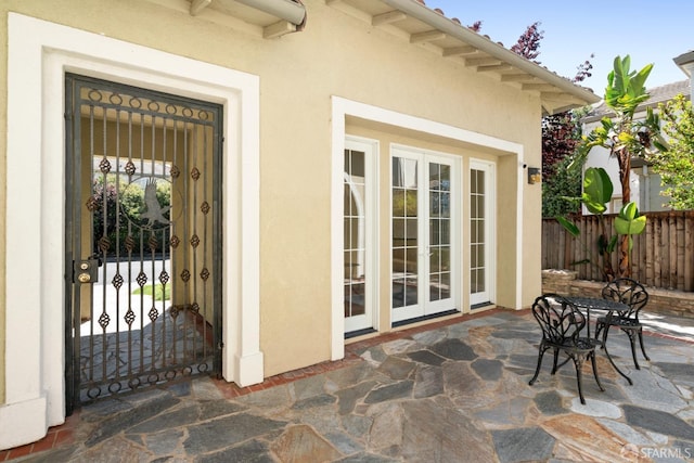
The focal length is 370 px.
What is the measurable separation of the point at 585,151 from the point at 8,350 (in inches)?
425

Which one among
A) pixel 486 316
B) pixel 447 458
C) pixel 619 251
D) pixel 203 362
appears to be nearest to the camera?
pixel 447 458

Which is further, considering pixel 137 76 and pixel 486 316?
pixel 486 316

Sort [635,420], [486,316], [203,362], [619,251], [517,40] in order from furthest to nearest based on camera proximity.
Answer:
[517,40], [619,251], [486,316], [203,362], [635,420]

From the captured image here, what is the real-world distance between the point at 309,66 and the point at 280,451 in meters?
4.20

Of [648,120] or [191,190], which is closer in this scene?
[191,190]

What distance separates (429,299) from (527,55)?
9589mm

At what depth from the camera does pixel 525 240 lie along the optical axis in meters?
7.75

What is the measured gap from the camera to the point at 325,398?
3.89 metres

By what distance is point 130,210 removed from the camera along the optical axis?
414cm

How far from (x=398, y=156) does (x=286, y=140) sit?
2427 mm

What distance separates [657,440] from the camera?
10.2 ft

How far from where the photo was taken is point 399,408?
3.68m

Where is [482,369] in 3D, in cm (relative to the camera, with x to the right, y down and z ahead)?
(170, 174, 464)

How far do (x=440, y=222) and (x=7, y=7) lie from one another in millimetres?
6216

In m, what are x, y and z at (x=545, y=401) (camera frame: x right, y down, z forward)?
(2.05, 1.75, 3.79)

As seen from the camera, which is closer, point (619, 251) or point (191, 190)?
point (191, 190)

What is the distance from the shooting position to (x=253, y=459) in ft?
9.46

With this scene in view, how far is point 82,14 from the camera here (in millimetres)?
3258

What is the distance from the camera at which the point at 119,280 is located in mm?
3750

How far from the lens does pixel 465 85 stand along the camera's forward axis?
21.2 feet

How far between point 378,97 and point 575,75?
34.6 feet

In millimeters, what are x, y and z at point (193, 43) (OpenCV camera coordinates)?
(-1589, -1943, 3812)
